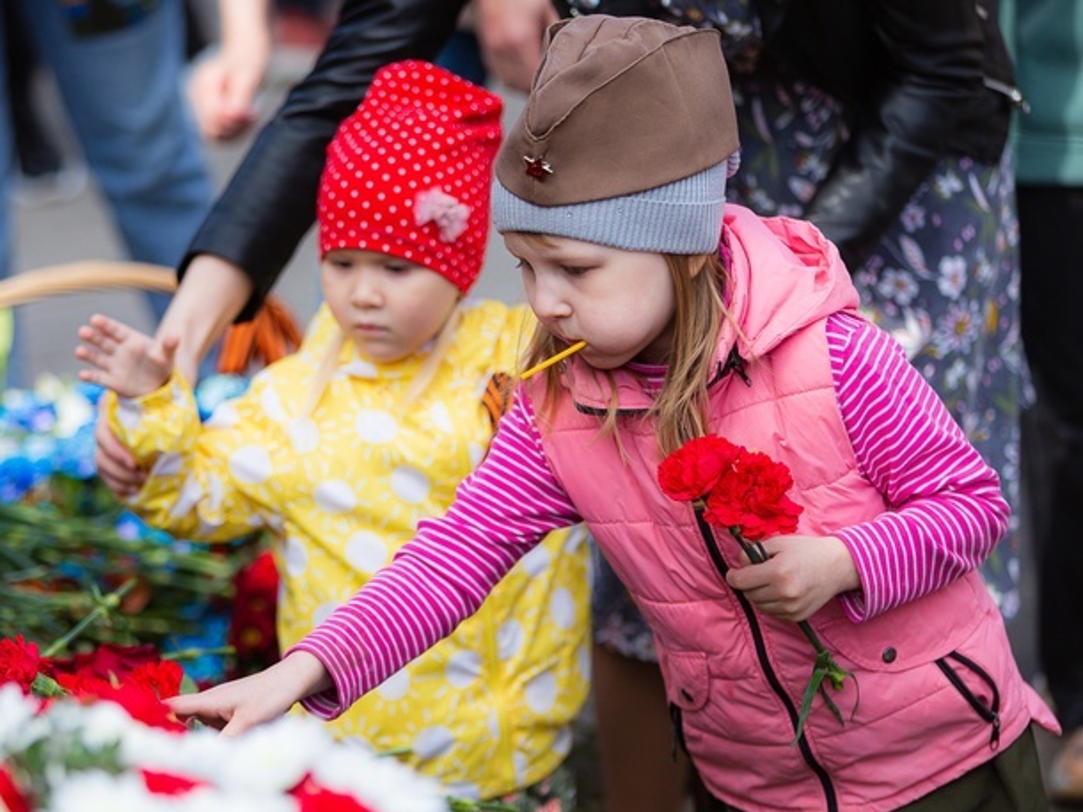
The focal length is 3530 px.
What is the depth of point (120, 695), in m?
2.469
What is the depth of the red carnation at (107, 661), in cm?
301.8
